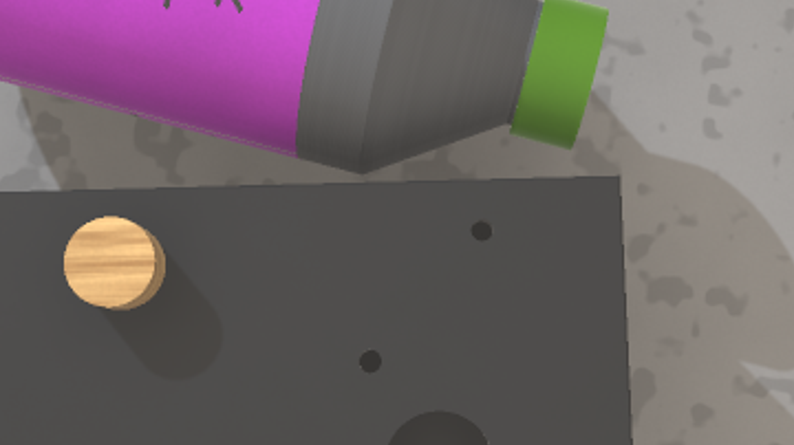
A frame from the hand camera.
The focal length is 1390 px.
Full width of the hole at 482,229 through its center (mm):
4
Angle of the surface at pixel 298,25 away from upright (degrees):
70
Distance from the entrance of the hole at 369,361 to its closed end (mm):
4
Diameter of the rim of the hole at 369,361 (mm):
4
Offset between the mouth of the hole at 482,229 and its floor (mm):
4
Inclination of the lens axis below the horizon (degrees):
83
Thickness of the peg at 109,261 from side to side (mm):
16
